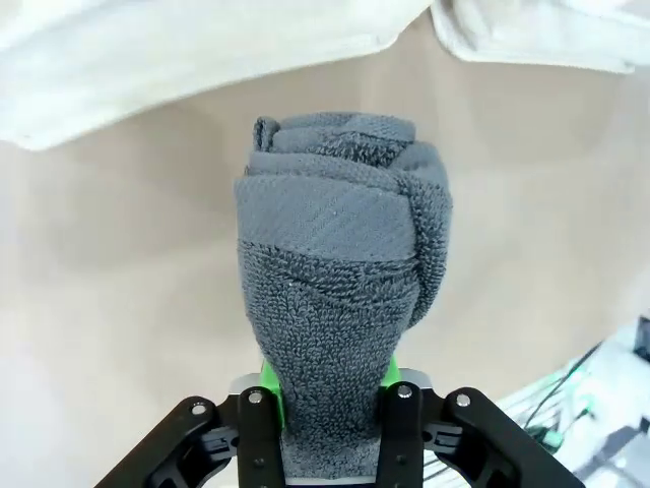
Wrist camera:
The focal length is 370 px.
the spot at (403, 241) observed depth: 104 mm
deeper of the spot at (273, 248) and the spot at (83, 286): The spot at (83, 286)
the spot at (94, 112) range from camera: 184 mm
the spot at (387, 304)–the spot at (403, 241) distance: 20 mm
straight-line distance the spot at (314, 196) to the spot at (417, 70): 196 mm
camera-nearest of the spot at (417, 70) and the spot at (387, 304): The spot at (387, 304)
